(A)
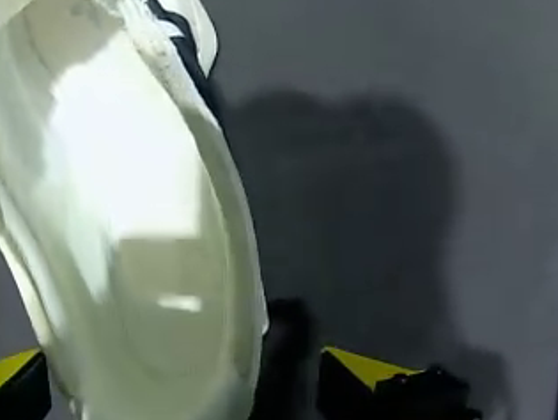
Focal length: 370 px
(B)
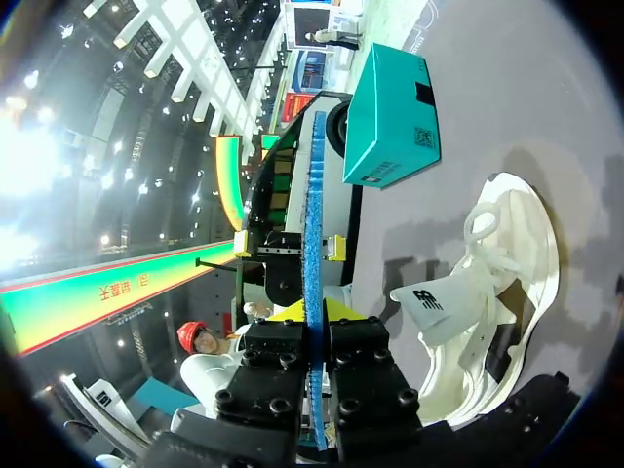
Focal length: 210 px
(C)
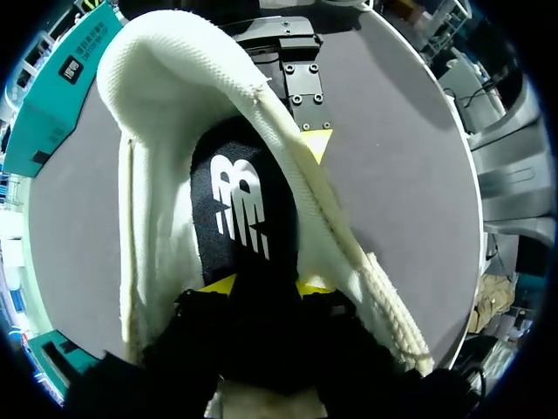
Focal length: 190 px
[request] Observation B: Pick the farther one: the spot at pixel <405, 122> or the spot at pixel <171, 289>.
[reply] The spot at pixel <171, 289>.
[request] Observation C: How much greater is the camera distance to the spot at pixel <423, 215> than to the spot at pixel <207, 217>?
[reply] Approximately 3.6 cm.
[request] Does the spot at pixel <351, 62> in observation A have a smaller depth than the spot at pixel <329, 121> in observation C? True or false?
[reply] False.
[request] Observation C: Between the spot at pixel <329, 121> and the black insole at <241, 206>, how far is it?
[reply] Approximately 6.6 cm.
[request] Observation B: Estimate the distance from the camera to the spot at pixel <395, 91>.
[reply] Approximately 33.1 cm.
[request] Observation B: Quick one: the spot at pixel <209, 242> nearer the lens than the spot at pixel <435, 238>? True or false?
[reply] False.
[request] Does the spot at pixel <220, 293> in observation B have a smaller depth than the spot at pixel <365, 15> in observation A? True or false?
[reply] False.
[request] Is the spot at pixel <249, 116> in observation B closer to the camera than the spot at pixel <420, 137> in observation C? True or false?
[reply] False.
